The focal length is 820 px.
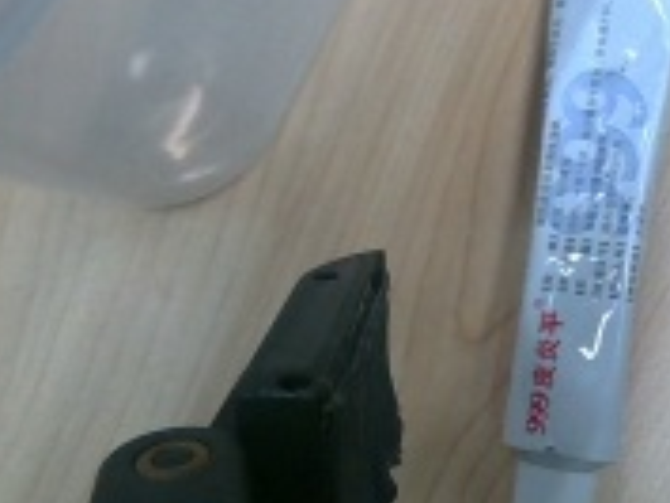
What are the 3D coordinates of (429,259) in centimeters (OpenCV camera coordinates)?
(1.9, 0.2, 16.4)

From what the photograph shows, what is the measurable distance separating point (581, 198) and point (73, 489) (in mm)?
118

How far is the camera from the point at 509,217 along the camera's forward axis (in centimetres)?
16.1

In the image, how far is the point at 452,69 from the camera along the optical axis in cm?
16.5

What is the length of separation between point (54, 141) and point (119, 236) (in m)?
0.02

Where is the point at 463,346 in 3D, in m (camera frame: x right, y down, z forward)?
(0.026, 0.019, 0.162)

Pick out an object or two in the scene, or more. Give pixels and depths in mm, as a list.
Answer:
- small white tube [607, 202]: 142 mm

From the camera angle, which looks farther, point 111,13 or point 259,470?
point 111,13

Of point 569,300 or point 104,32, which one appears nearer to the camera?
point 569,300

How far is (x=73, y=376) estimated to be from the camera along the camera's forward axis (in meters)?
0.18

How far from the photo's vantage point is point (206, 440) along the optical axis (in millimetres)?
77

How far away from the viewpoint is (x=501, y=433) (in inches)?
6.26

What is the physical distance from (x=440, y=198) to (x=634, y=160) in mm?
40

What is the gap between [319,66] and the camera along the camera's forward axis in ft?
0.56

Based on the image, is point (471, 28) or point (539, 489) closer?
point (539, 489)

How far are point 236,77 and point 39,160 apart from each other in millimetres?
44

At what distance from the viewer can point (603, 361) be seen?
0.14 m

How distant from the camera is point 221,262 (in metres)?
0.17
